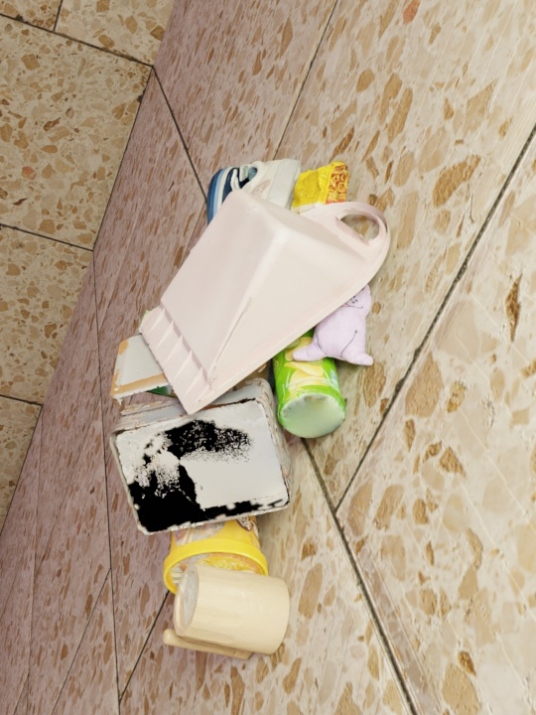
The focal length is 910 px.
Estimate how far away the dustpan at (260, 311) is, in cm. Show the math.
Edge pixels: (164, 373), (380, 210)
True span ≈ 29.5 cm
Span in the image = √((380 − 164)² + (373 − 210)²) = 271 px
Depth = focal length × true span / span in the image = 910 × 29.5 / 271 = 99.1 cm
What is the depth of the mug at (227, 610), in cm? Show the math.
Edge pixels: (173, 602), (288, 623)
True span ≈ 12.8 cm
Span in the image = √((288 − 173)² + (623 − 602)²) = 117 px
Depth = focal length × true span / span in the image = 910 × 12.8 / 117 = 99.6 cm
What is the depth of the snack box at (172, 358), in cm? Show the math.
Edge pixels: (147, 311), (210, 402)
True span ≈ 15.2 cm
Span in the image = √((210 − 147)² + (402 − 311)²) = 111 px
Depth = focal length × true span / span in the image = 910 × 15.2 / 111 = 124.6 cm
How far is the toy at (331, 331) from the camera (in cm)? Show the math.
Edge pixels: (291, 356), (371, 356)
True span ≈ 8.4 cm
Span in the image = 371 − 291 = 80 px
Depth = focal length × true span / span in the image = 910 × 8.4 / 80 = 95.5 cm
